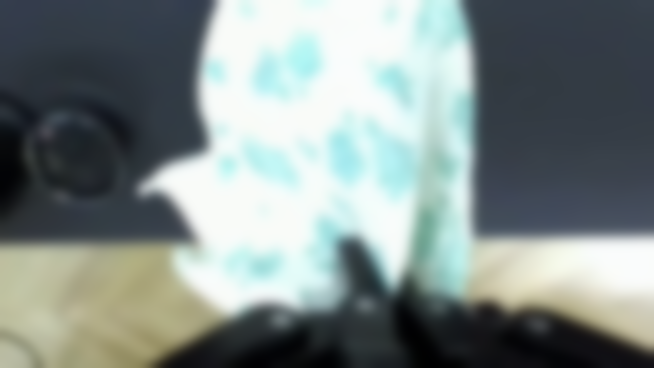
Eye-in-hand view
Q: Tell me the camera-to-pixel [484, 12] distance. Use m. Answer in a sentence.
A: From where the picture was taken, pixel [484, 12] is about 0.51 m away.
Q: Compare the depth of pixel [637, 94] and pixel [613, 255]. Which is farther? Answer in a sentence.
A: Depth comparison of pixel [637, 94] and pixel [613, 255]: the farther is pixel [613, 255].
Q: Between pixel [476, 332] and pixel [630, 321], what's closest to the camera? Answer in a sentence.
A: Of pixel [476, 332] and pixel [630, 321], the camera is closer to pixel [476, 332].
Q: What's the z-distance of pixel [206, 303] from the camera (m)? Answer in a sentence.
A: From the lens, pixel [206, 303] is about 1.67 m away.
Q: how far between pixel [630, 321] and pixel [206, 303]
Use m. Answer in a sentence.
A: The actual distance between pixel [630, 321] and pixel [206, 303] is close to 1.11 m.
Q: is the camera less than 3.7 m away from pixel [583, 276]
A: Yes.
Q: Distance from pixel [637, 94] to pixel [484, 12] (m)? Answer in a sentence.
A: distance from pixel [484, 12] to pixel [637, 94] is roughly 0.16 m
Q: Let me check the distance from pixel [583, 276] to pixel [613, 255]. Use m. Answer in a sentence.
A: A string stretched from pixel [583, 276] to pixel [613, 255] would measure 0.09 m.
